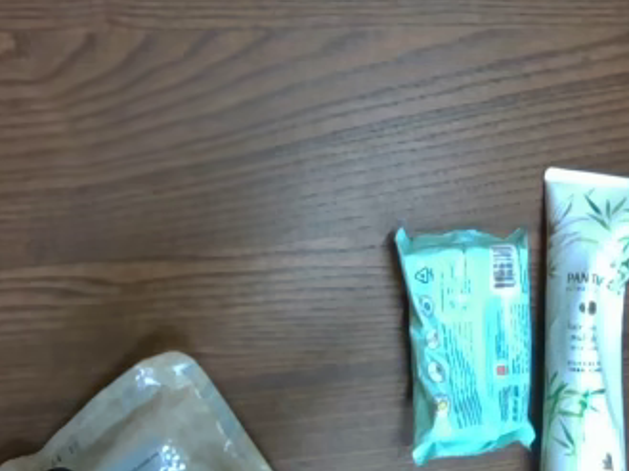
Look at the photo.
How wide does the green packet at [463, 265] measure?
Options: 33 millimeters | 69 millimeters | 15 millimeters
69 millimeters
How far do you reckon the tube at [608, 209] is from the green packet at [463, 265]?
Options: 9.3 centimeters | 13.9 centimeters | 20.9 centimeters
9.3 centimeters
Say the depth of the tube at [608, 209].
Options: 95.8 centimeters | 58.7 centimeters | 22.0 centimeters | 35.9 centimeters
35.9 centimeters
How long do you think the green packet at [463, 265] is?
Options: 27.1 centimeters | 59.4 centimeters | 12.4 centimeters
12.4 centimeters
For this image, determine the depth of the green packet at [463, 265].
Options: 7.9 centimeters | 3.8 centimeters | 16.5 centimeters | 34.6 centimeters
34.6 centimeters
